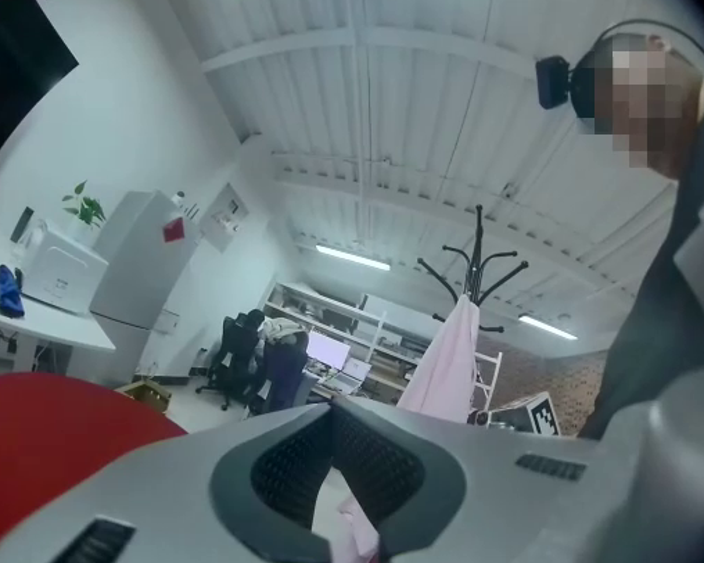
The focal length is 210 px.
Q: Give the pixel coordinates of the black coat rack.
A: 478,258
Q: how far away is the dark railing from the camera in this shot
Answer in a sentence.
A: I'd need a view that shows the dark railing, and this one doesn't.
